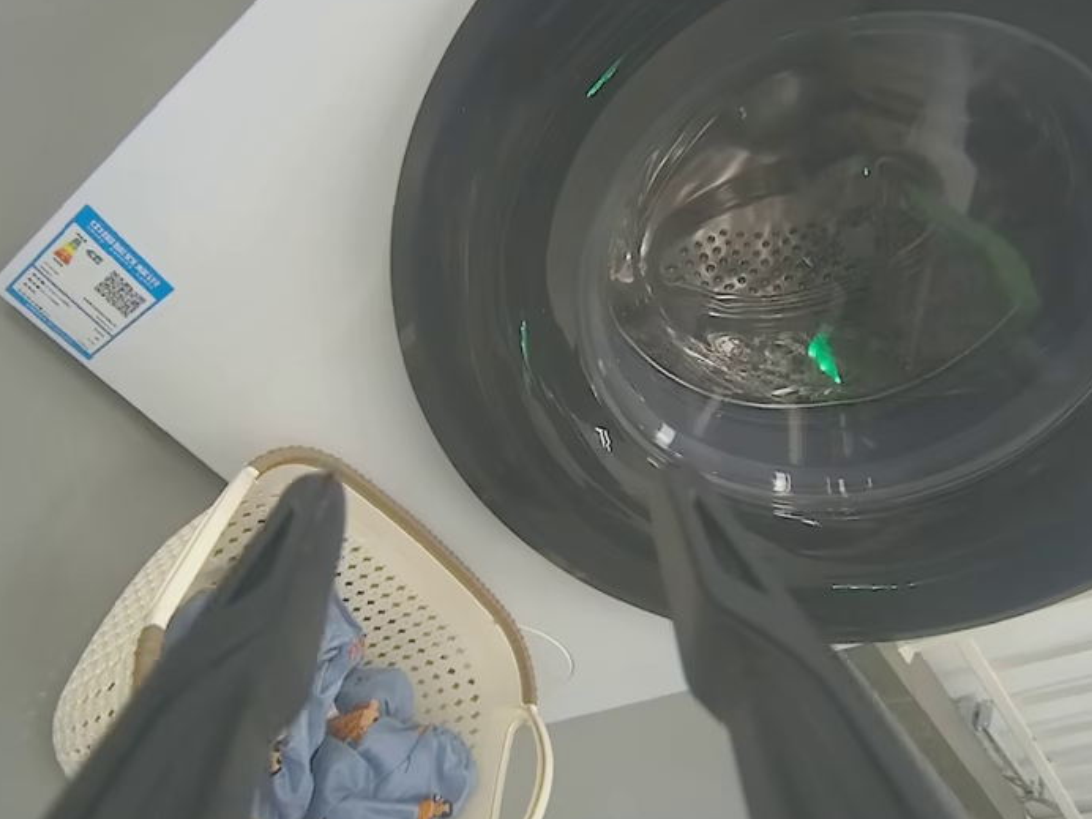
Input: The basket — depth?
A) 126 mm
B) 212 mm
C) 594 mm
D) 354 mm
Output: C
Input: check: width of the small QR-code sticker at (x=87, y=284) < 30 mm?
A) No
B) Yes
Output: A
